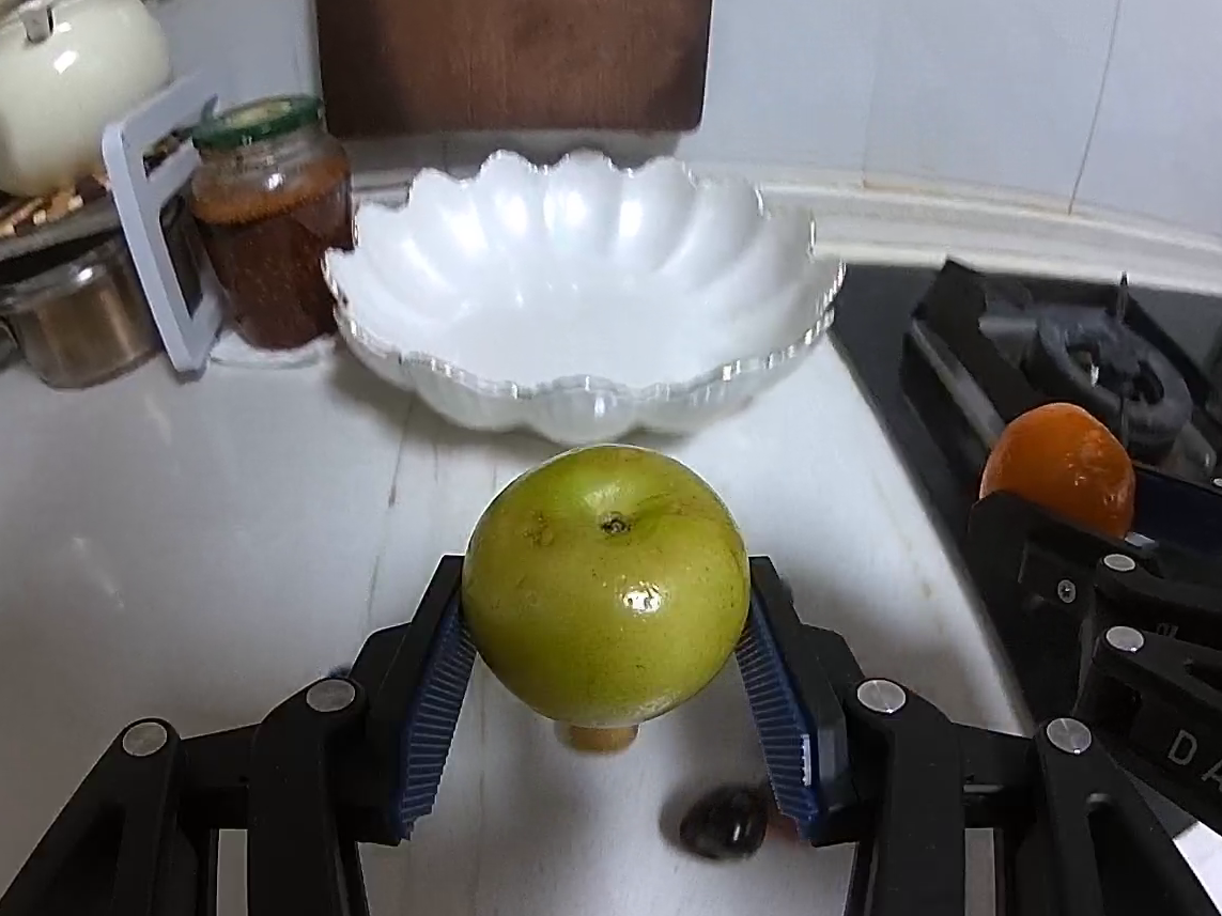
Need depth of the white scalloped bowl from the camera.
Its depth is about 16.3 inches.

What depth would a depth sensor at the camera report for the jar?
The jar sits about 12.3 inches away.

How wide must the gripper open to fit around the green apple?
Looks like 1.7 inches.

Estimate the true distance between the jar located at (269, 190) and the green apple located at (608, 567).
Roughly 12.6 inches.

